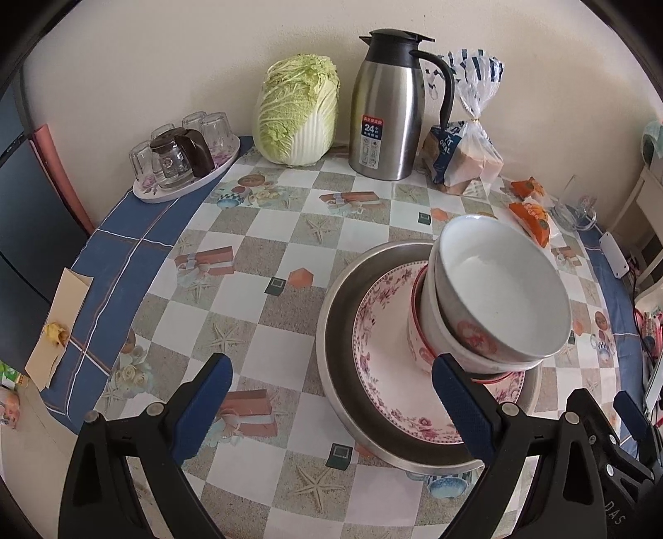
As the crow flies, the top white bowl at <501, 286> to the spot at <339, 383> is 138 mm.
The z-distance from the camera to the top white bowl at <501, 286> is 153 mm.
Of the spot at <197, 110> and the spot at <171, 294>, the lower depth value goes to the spot at <171, 294>.
